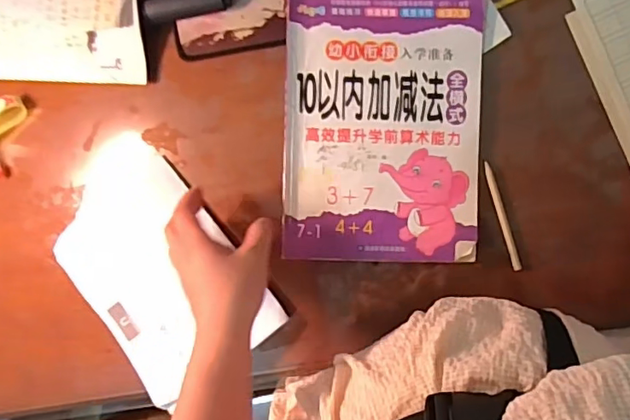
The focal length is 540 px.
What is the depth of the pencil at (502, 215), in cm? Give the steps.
Opposite edges: (485, 161), (518, 271)
True size across the line of sight ~ 11.1 cm
Size in pixels = sqrt((518 - 485)**2 + (271 - 161)**2) = 115 px
Depth = focal length * true size / size in pixels = 540 * 11.1 / 115 = 52.1 cm
